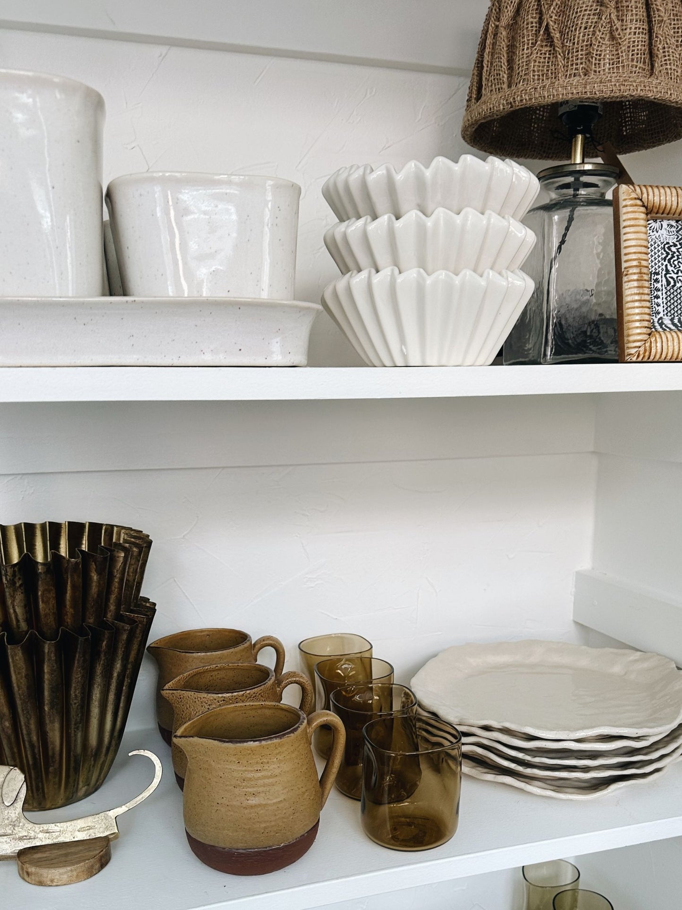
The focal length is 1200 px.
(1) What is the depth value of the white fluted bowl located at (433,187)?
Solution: 945 mm
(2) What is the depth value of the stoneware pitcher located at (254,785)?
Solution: 918 mm
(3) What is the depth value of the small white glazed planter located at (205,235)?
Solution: 909 mm
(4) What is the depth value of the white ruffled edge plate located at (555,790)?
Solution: 1054 mm
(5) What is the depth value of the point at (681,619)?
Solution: 1191 mm
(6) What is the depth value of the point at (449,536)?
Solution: 1280 mm
